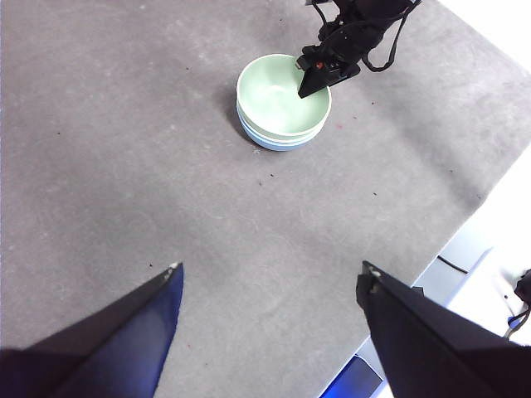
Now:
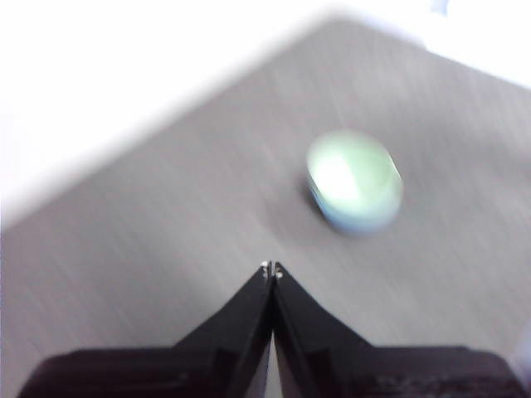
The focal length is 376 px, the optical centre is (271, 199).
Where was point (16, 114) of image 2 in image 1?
out of view
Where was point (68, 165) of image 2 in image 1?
out of view
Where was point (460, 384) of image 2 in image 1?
on the gripper
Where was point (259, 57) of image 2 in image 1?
out of view
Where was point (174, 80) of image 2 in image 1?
out of view
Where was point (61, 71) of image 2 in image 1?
out of view
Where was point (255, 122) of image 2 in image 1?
[194, 15]
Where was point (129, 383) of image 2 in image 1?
on the gripper
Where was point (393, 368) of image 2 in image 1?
on the gripper
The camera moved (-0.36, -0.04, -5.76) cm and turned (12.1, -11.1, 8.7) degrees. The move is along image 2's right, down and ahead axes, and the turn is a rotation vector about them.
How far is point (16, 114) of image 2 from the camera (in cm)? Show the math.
Same point in image 1: out of view, so can't triangulate
Estimated depth ≈ 63.9 cm
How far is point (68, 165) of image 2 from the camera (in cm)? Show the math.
Same point in image 1: out of view, so can't triangulate
Estimated depth ≈ 77.4 cm
